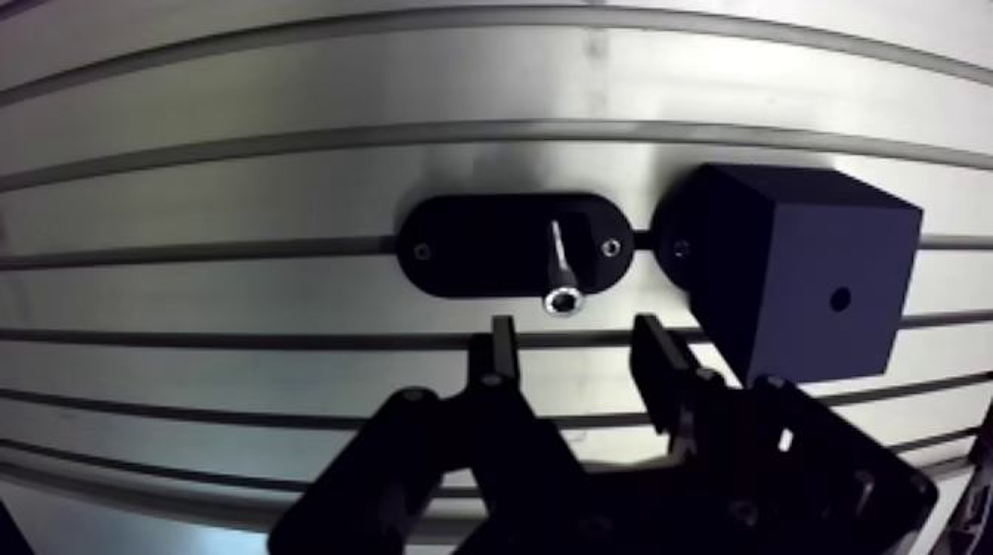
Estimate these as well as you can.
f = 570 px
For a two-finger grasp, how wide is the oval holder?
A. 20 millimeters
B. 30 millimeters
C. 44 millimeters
C
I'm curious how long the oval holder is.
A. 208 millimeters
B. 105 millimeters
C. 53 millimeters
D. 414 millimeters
B
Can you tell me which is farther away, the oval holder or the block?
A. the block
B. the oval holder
B
